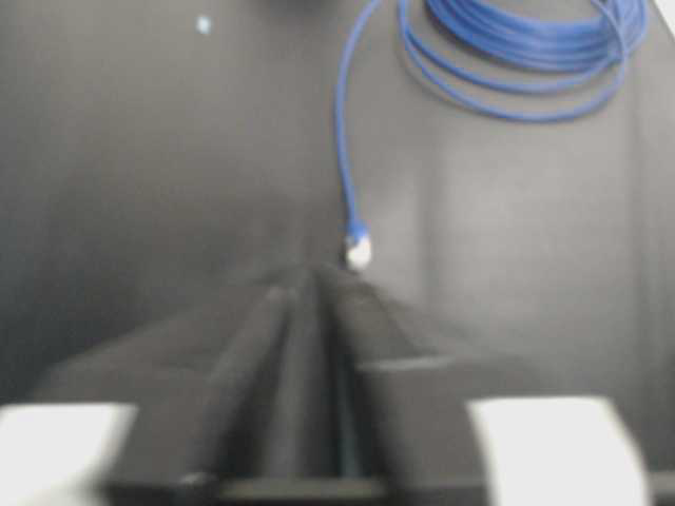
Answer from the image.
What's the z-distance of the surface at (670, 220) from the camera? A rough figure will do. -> 35 centimeters
